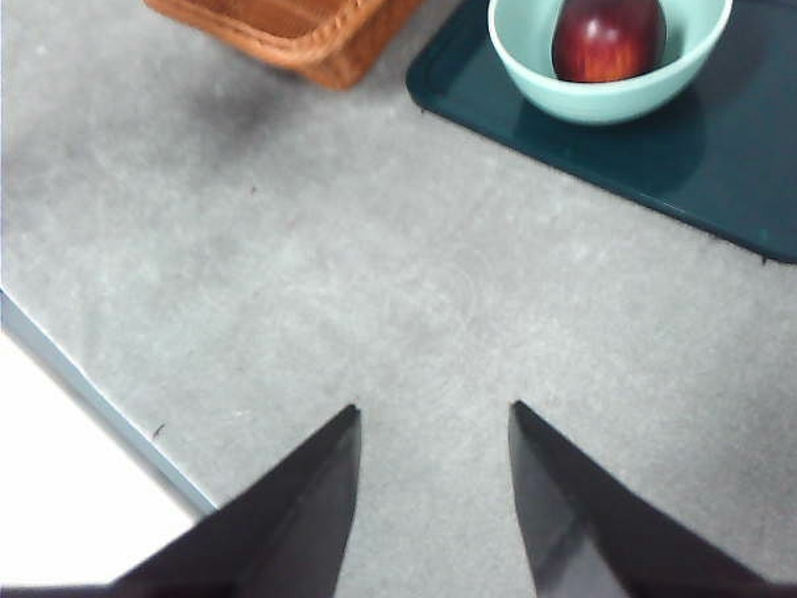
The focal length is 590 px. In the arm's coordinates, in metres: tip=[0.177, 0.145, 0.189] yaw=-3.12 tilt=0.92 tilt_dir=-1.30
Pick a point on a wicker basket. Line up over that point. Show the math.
Wicker basket: pixel (297, 5)
Spot straight below the gripper: (544, 526)
Offset right in the image ≈ -0.149 m
Offset up in the image ≈ 0.360 m
Image right, in the arm's axes = (cos(yaw), sin(yaw)) = (cos(-3.12), sin(-3.12)) = (-1.000, -0.022)
Image up, in the arm's axes = (-sin(yaw), cos(yaw)) = (0.022, -1.000)
Move = offset right · image right + offset up · image up = -0.149 · (-1.000, -0.022) + 0.360 · (0.022, -1.000) = (0.157, -0.357) m
Target = tip + move = (0.177, 0.145) + (0.157, -0.357) = (0.334, -0.212) m
Length of the move = √(0.157² + (-0.357)²) = 0.390 m
Lined up already (within 0.02 m)? 0.390 ≥ 0.02, so no
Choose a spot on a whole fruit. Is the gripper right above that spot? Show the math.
Whole fruit: pixel (606, 28)
Spot straight below the gripper: (544, 526)
Offset right in the image ≈ 0.058 m
Offset up in the image ≈ 0.225 m
Image right, in the arm's axes = (cos(yaw), sin(yaw)) = (cos(-3.12), sin(-3.12)) = (-1.000, -0.022)
Image up, in the arm's axes = (-sin(yaw), cos(yaw)) = (0.022, -1.000)
Move = offset right · image right + offset up · image up = 0.058 · (-1.000, -0.022) + 0.225 · (0.022, -1.000) = (-0.053, -0.226) m
Target = tip + move = (0.177, 0.145) + (-0.053, -0.226) = (0.124, -0.081) m
Length of the move = √((-0.053)² + (-0.226)²) = 0.232 m
Lined up (within 0.02 m)? 0.232 ≥ 0.02, so no
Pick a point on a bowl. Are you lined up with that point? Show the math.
Bowl: pixel (527, 45)
Spot straight below the gripper: (544, 526)
Offset right in the image ≈ 0.016 m (measured in the arm's xy plane; from this camera angle, the point appears left of the landing spot)
Offset up in the image ≈ 0.252 m
Image right, in the arm's axes = (cos(yaw), sin(yaw)) = (cos(-3.12), sin(-3.12)) = (-1.000, -0.022)
Image up, in the arm's axes = (-sin(yaw), cos(yaw)) = (0.022, -1.000)
Move = offset right · image right + offset up · image up = 0.016 · (-1.000, -0.022) + 0.252 · (0.022, -1.000) = (-0.010, -0.252) m
Target = tip + move = (0.177, 0.145) + (-0.010, -0.252) = (0.167, -0.107) m
Length of the move = √((-0.010)² + (-0.252)²) = 0.252 m
Lined up (within 0.02 m)? 0.252 ≥ 0.02, so no
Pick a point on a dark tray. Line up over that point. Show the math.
Dark tray: pixel (738, 163)
Spot straight below the gripper: (544, 526)
Offset right in the image ≈ 0.115 m
Offset up in the image ≈ 0.171 m
Image right, in the arm's axes = (cos(yaw), sin(yaw)) = (cos(-3.12), sin(-3.12)) = (-1.000, -0.022)
Image up, in the arm's axes = (-sin(yaw), cos(yaw)) = (0.022, -1.000)
Move = offset right · image right + offset up · image up = 0.115 · (-1.000, -0.022) + 0.171 · (0.022, -1.000) = (-0.111, -0.174) m
Target = tip + move = (0.177, 0.145) + (-0.111, -0.174) = (0.066, -0.029) m
Length of the move = √((-0.111)² + (-0.174)²) = 0.206 m
Lined up already (within 0.02 m)? 0.206 ≥ 0.02, so no
